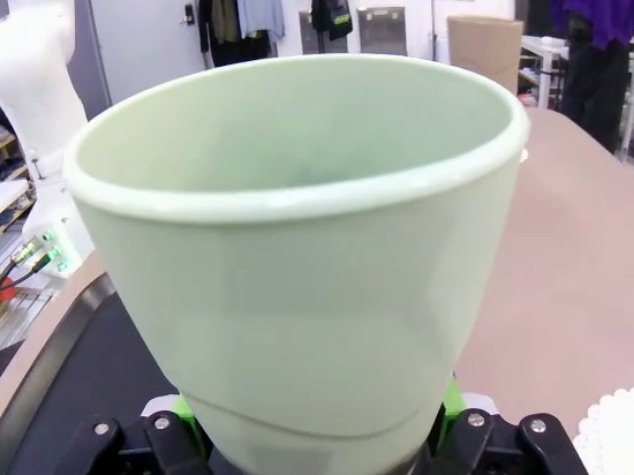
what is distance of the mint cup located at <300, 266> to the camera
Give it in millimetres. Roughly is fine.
51
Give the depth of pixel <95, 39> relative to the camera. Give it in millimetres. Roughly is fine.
3399
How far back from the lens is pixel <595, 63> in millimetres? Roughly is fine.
1465
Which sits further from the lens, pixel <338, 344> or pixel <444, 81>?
pixel <444, 81>
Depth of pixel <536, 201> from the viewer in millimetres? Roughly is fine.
361
